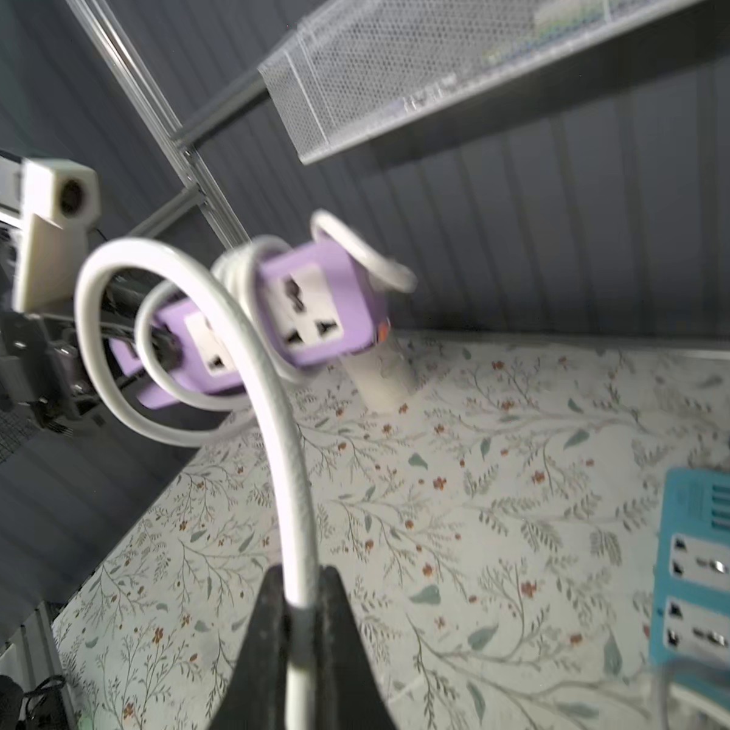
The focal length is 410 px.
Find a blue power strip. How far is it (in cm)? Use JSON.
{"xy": [701, 571], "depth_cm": 30.1}
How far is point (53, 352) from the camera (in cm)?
23.1
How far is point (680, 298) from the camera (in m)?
0.463
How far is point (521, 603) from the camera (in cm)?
37.2
